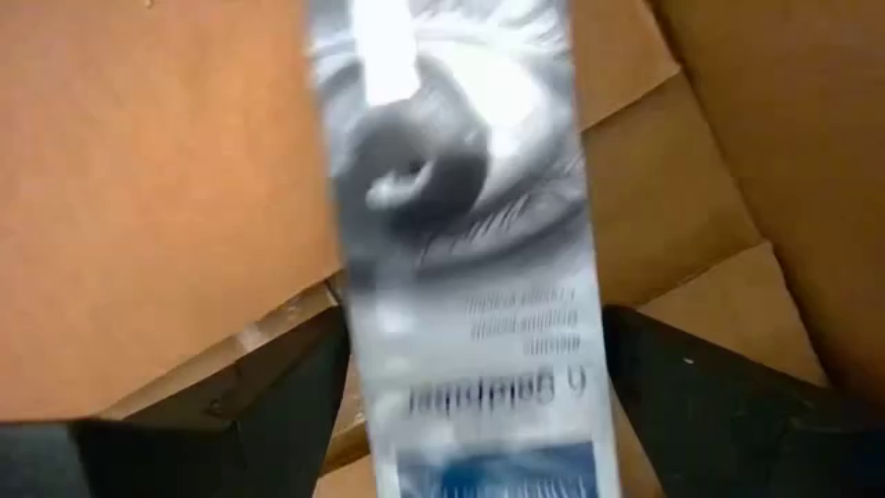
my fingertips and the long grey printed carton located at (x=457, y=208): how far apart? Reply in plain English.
The distance separating the long grey printed carton located at (x=457, y=208) from the fingertips is 34 mm.
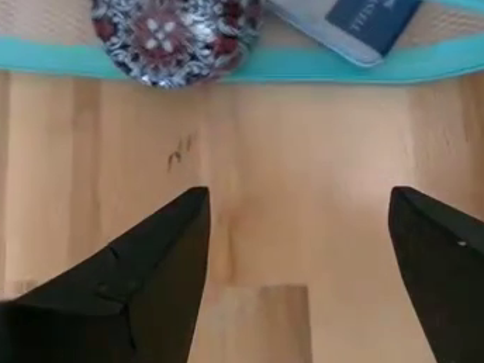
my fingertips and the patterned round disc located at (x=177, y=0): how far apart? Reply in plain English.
The distance separating the patterned round disc located at (x=177, y=0) from the fingertips is 94 mm.
